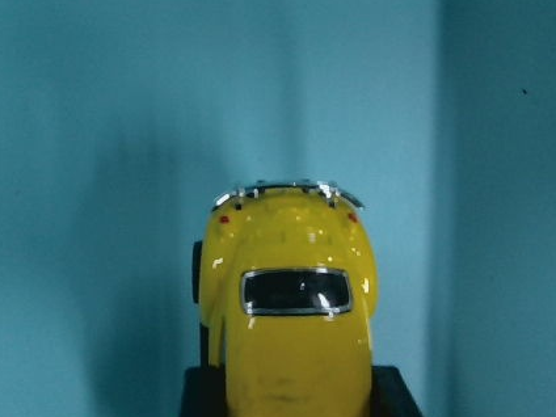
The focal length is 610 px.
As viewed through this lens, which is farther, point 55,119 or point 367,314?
point 55,119

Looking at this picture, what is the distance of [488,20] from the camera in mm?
205

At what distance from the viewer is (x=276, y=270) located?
0.468ft

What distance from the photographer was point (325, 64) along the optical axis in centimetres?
20.1

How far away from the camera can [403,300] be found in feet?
0.715

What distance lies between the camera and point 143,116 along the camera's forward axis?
0.197m

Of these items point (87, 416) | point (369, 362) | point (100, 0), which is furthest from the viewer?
point (87, 416)

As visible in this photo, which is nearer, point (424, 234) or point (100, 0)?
point (100, 0)

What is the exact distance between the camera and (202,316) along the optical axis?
0.158 meters

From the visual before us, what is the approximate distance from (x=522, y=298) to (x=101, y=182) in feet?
0.503

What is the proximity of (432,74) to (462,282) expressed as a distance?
0.243 feet

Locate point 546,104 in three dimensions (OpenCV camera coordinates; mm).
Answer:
(93, -36, 212)

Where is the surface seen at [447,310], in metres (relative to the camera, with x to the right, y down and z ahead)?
(0.060, 0.036, 0.220)

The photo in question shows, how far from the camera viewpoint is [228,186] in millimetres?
204

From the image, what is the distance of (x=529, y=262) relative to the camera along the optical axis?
0.221 metres

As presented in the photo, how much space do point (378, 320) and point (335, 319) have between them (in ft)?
0.262

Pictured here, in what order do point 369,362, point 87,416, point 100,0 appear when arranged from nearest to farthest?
1. point 369,362
2. point 100,0
3. point 87,416

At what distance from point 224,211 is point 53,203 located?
0.242 ft

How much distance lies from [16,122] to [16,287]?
55 mm

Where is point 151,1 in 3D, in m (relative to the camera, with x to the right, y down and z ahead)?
(-0.041, -0.067, 0.191)

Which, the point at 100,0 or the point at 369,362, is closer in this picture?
the point at 369,362

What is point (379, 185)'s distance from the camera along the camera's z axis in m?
0.210
